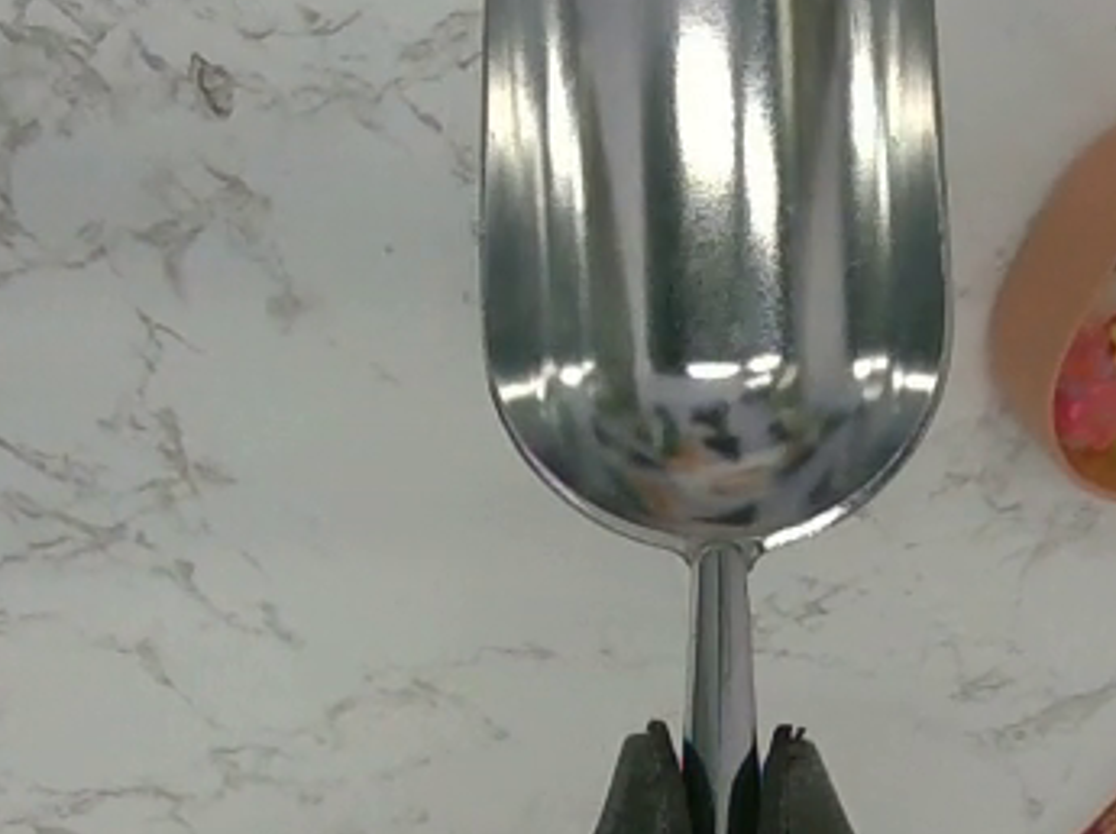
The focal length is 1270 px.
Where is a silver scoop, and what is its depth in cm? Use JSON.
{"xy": [716, 302], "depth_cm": 13.0}
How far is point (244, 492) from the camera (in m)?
0.318
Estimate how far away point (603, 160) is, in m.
0.129
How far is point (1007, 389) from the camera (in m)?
0.350
